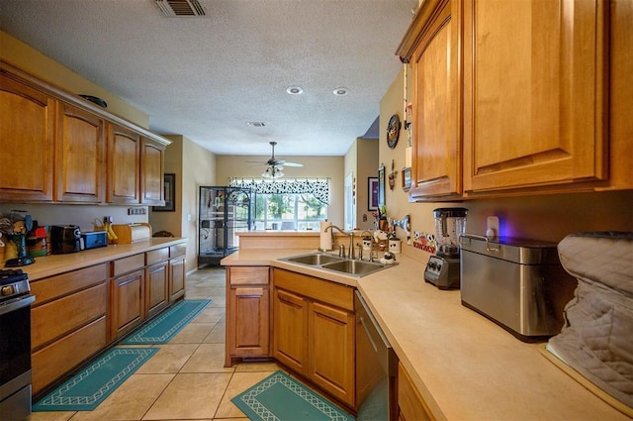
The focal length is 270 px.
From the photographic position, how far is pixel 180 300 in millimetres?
3641

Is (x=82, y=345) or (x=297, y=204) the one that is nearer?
(x=82, y=345)

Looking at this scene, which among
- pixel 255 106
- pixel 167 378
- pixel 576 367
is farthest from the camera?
pixel 255 106

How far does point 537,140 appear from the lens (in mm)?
673

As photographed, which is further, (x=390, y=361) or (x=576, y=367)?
(x=390, y=361)

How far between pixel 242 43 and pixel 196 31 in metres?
0.33

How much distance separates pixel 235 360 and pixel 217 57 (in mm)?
2553

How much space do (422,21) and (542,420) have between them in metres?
1.48

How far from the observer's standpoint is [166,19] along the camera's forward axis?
6.11 ft

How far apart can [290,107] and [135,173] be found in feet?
6.65

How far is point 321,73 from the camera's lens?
259cm

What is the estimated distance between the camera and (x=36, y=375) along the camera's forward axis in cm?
167

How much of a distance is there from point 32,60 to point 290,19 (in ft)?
7.36

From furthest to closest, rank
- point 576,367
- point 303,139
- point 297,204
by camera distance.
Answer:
1. point 297,204
2. point 303,139
3. point 576,367

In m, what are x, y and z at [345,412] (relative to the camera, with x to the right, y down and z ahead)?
(0.18, 1.25, 1.66)

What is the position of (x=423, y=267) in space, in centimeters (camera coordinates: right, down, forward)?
(73, 39, 182)

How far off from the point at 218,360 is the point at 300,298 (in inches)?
40.4

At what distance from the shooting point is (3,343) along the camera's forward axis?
4.72 feet

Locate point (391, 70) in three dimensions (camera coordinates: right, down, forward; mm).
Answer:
(700, -1307, 2508)

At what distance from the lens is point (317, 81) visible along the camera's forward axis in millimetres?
2750

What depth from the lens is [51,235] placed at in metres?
2.31

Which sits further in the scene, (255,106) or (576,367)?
(255,106)

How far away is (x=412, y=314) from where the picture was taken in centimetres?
104
